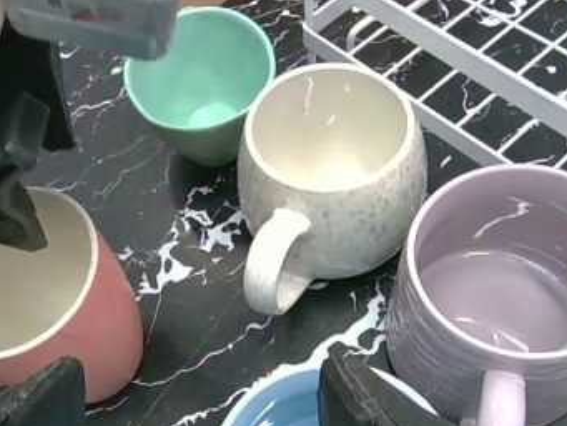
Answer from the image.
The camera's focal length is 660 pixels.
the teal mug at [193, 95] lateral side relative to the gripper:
left
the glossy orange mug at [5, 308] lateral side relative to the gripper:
left
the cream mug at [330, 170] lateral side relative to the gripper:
right
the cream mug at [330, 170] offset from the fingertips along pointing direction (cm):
18.2
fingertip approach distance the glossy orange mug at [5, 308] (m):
0.111
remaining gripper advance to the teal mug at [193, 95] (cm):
28.5
